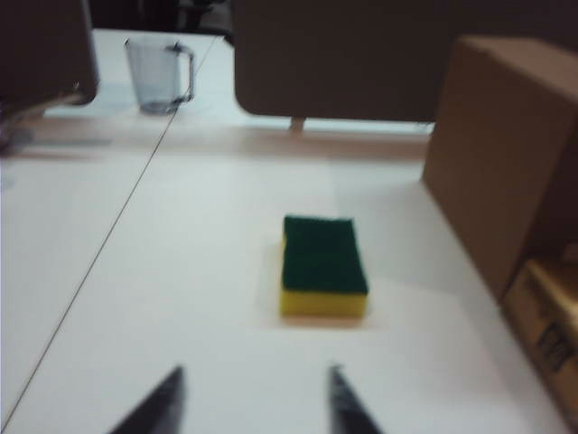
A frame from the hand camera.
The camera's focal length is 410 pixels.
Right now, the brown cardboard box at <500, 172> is 0.33 meters from the gripper tips.
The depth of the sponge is 0.33 meters.
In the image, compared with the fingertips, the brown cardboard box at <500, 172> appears higher.
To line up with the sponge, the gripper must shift right.
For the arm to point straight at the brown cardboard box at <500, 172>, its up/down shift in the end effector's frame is 0.06 meters down.
